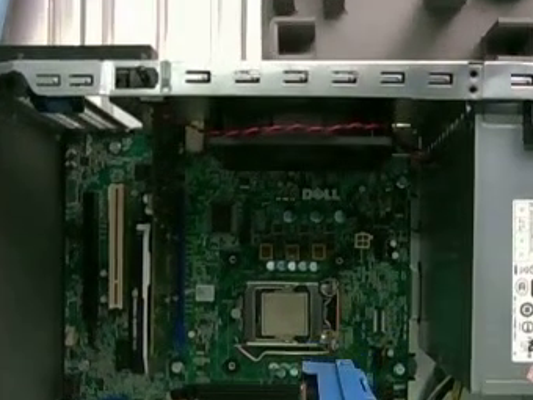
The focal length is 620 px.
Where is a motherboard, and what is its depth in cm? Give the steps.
Location: (218, 273)
Endpoints: (66, 299), (409, 303)
Span in the image = sqrt((409 - 66)^2 + (303 - 299)^2) = 343 px
Physical span: about 24.1 cm
Distance from the camera = focal length * physical span / span in the image = 620 * 24.1 / 343 = 43.6 cm
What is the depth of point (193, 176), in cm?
43.6
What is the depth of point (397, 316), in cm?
43.7
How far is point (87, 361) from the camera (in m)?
0.43
